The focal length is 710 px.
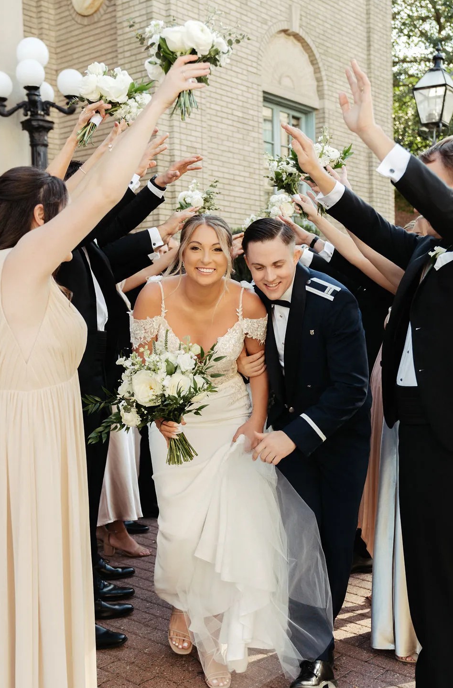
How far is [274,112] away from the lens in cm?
1270

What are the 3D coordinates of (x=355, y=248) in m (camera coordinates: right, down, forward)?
(0.79, -0.59, 4.33)

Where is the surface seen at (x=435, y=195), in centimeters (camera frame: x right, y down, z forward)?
(76, -54, 259)

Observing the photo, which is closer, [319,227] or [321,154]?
[319,227]

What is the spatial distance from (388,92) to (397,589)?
13.5 m

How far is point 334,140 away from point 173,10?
4.33 metres

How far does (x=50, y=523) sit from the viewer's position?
2.62 metres

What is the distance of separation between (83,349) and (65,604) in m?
1.00

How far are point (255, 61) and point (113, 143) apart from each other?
9.21 metres

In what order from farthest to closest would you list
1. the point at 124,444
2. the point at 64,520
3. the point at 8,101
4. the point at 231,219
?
the point at 231,219
the point at 8,101
the point at 124,444
the point at 64,520

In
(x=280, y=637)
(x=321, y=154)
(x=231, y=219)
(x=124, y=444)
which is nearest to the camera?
(x=280, y=637)

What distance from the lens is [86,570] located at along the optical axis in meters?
2.83

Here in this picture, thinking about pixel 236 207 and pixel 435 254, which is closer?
pixel 435 254

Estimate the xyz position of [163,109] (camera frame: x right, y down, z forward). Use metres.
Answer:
(-0.22, -0.83, 2.52)

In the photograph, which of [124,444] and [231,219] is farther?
[231,219]

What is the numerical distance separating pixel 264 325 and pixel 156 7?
755 centimetres

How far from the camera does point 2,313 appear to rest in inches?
99.6

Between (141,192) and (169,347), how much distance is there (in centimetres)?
127

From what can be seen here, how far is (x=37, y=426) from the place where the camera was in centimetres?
265

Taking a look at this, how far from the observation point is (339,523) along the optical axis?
3939 mm

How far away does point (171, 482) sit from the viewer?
408 centimetres

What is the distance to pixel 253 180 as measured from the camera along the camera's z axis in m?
11.8

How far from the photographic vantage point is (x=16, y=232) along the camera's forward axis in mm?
2736
